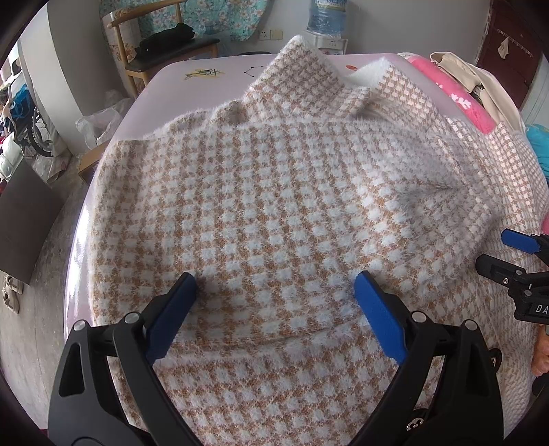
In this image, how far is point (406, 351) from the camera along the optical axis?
0.06 meters

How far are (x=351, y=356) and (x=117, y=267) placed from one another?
149 mm

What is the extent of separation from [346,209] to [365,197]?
0.057 feet

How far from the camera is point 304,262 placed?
120 millimetres

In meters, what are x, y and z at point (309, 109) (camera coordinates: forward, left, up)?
(0.191, -0.034, 0.112)

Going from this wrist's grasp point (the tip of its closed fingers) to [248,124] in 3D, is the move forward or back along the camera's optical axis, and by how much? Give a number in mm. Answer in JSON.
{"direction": "forward", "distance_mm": 35}

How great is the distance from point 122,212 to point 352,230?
6.29 inches

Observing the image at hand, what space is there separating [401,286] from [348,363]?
2.20 inches

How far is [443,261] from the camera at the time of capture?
0.362 ft

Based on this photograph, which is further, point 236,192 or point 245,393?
point 236,192

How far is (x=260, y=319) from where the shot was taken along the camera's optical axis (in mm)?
105

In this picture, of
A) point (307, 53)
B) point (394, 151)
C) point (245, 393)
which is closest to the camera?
point (245, 393)

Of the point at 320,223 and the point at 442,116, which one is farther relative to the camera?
the point at 442,116

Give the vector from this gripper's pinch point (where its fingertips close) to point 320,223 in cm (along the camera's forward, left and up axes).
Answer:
(0.1, -2.9, 3.3)

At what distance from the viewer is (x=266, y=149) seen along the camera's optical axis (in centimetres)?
15.9

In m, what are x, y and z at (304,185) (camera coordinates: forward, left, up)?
(0.146, -0.020, 0.025)

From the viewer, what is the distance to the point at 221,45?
1.05m

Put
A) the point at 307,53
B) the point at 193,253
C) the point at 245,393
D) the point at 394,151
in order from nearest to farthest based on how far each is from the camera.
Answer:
1. the point at 245,393
2. the point at 193,253
3. the point at 394,151
4. the point at 307,53

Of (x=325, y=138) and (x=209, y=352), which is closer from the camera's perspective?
(x=209, y=352)

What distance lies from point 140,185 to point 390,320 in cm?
17.8

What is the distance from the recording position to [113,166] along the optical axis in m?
0.13

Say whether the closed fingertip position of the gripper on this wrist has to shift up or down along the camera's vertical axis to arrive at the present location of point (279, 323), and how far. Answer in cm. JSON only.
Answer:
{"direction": "down", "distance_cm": 2.1}

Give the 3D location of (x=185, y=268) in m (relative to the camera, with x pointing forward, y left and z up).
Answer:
(0.116, 0.054, -0.029)

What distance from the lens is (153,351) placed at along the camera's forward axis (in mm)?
62

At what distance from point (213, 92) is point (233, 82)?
3.9 centimetres

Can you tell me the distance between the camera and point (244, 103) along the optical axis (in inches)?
7.57

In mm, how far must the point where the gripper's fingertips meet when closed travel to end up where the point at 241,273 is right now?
24
